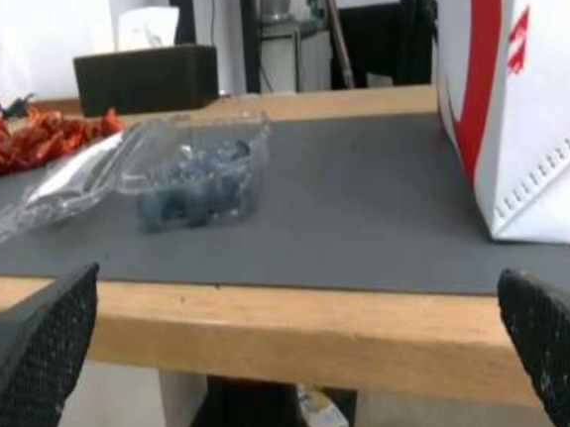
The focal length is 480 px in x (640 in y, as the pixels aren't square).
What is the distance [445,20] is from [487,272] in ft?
0.603

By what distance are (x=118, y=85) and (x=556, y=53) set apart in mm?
713

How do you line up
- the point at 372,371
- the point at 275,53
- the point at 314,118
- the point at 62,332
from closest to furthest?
1. the point at 62,332
2. the point at 372,371
3. the point at 314,118
4. the point at 275,53

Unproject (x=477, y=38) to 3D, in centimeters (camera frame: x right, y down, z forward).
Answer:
(11.2, -7.6, 29.4)

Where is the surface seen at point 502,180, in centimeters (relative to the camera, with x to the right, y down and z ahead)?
(11.2, -1.2, 25.7)

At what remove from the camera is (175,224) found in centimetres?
33.0

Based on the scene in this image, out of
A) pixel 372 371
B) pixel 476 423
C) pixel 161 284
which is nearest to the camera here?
pixel 372 371

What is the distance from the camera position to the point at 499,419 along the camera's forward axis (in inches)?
52.90

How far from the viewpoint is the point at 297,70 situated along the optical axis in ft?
6.379

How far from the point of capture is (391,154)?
1.463 feet

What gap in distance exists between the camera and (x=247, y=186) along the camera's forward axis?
346mm

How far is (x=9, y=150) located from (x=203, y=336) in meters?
0.395

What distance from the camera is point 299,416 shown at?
4.139ft

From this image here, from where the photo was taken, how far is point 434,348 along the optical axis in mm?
197

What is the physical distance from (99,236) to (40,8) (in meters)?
0.727

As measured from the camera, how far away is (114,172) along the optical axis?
349 millimetres

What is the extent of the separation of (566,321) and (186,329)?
167 millimetres

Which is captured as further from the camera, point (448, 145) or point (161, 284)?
point (448, 145)

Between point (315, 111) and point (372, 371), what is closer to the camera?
point (372, 371)

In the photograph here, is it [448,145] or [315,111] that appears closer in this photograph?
[448,145]

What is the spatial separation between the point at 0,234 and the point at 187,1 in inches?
30.96

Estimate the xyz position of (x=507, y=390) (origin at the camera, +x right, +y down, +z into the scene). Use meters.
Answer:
(0.087, 0.053, 0.191)

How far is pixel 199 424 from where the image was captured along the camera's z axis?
1.272m
